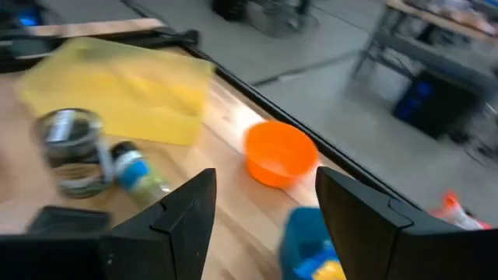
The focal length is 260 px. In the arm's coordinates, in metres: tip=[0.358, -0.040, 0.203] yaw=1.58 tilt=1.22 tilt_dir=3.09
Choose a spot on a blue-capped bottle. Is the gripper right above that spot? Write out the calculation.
Blue-capped bottle: at (140, 175)
Where the gripper would land: below the picture
Offset right in the picture: about -0.115 m
Offset up in the picture: about 0.128 m
Picture right, in the arm's axes = (cos(yaw), sin(yaw)) = (cos(1.58), sin(1.58)) = (-0.009, 1.000)
Picture up, in the arm's axes = (-sin(yaw), cos(yaw)) = (-1.000, -0.009)
Move = offset right * picture right + offset up * picture up = -0.115 * (-0.009, 1.000) + 0.128 * (-1.000, -0.009) = (-0.127, -0.116) m
New position = tip + move = (0.358, -0.040) + (-0.127, -0.116) = (0.231, -0.156) m
Length of the move = sqrt((-0.127)^2 + (-0.116)^2) = 0.172 m
Lined up (within 0.02 m)? 0.172 >= 0.02, so no
